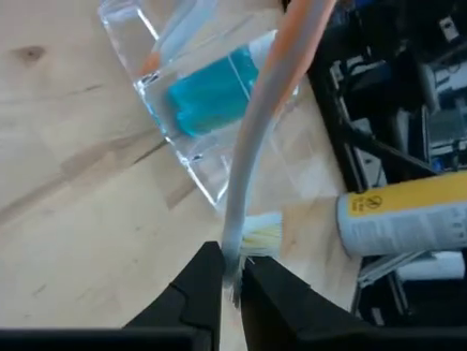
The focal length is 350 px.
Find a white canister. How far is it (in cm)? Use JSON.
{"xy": [445, 213], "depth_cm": 46.3}
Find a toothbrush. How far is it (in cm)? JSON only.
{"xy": [304, 22], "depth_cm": 6.0}
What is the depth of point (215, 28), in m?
0.37
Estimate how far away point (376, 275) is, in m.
0.60
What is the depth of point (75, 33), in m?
0.22
